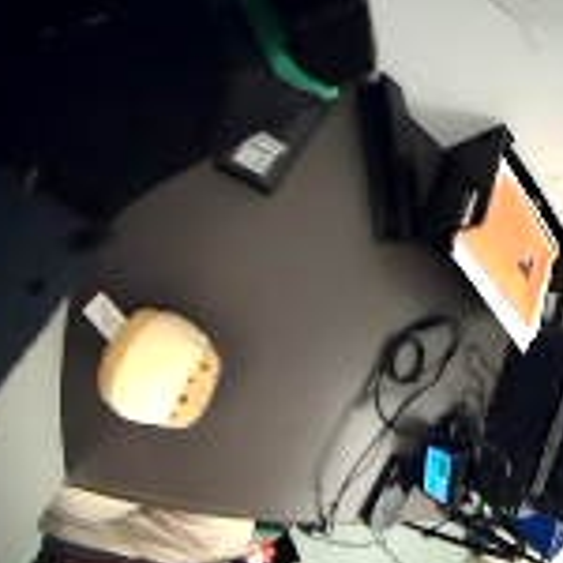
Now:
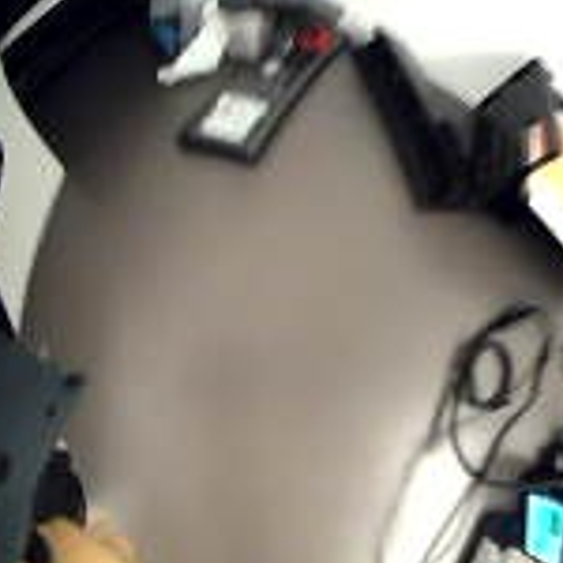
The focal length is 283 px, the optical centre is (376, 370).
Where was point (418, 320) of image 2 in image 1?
[362, 318]
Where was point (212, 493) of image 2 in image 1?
[216, 417]
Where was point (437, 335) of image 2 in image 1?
[376, 327]
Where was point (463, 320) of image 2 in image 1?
[396, 319]
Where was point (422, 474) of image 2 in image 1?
[352, 421]
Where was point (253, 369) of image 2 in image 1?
[254, 338]
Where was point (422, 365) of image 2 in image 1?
[360, 348]
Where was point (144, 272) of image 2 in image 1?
[184, 262]
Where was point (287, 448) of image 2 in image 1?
[268, 391]
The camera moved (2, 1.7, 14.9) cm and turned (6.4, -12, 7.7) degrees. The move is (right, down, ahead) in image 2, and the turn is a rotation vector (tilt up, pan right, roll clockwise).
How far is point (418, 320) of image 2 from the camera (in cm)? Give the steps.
Same point in image 1: (362, 318)
Lens distortion: small
Corrected for the turn = (362, 318) rotated by (-6.4, 12, -7.7) degrees = (417, 348)
Parallax in y = 348 − 320 = 28 px
Pixels from centre = 348 − 370 = -22 px
Depth = (focal length × move down − pixels from centre × move ahead) / parallax = (283 × 1.7 − (-22) × 14.9) / 28 = (481.1 − (-327.8)) / 28 = 808.9 / 28 = 28.9 cm
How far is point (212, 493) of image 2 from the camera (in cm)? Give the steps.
Same point in image 1: (216, 417)
Lens distortion: too large to triangulate
Depth ≈ 21.1 cm
